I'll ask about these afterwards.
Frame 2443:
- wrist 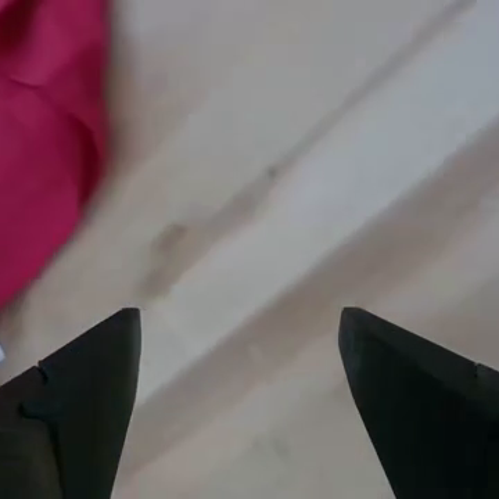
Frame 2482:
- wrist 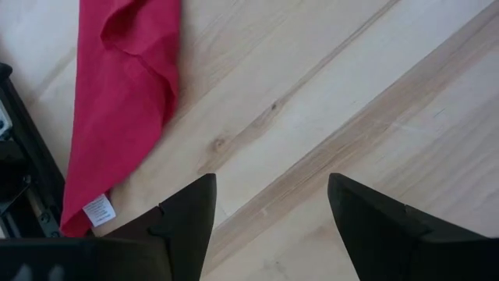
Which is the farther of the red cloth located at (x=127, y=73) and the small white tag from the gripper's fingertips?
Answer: The small white tag.
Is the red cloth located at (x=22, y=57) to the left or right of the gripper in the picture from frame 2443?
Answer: Left.
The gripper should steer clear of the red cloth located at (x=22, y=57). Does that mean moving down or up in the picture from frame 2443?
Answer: Down.
